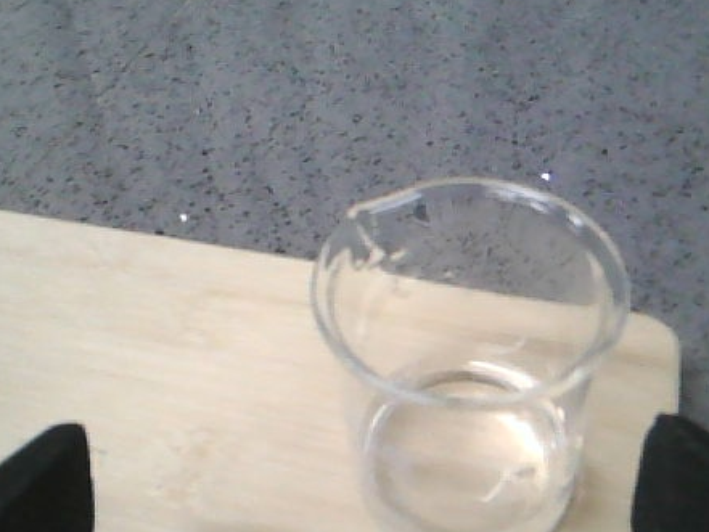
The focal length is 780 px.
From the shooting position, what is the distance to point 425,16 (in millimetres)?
342

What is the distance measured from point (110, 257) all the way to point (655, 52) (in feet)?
0.727

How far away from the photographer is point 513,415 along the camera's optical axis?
146 millimetres

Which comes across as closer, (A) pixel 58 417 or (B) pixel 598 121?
(A) pixel 58 417

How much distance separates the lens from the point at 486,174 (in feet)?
0.862

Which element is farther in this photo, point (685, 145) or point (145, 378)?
point (685, 145)

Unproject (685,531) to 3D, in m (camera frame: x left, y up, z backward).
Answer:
(-0.042, -0.034, -0.100)

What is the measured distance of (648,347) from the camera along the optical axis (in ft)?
0.600

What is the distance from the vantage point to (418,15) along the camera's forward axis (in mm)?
344

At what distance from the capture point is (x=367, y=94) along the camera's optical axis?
302 mm

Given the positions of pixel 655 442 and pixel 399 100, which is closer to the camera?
pixel 655 442

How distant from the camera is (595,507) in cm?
15.6

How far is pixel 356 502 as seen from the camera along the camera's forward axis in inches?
6.31

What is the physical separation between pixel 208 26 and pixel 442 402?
27.3cm

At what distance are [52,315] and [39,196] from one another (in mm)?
80

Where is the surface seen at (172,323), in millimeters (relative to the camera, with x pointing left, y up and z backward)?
(46, -15, -200)

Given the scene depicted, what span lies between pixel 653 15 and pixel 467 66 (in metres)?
0.087
